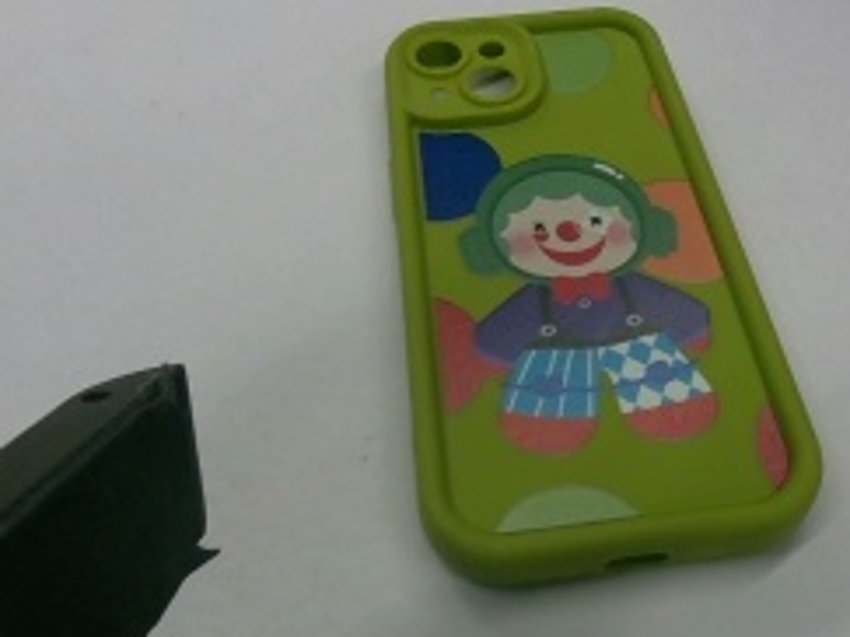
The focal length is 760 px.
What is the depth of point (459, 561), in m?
0.136
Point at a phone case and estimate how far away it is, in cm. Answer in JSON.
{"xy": [617, 442], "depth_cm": 14.5}
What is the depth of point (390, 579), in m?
0.143
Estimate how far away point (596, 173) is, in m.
0.184
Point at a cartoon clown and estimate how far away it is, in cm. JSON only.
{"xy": [596, 327], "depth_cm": 15.9}
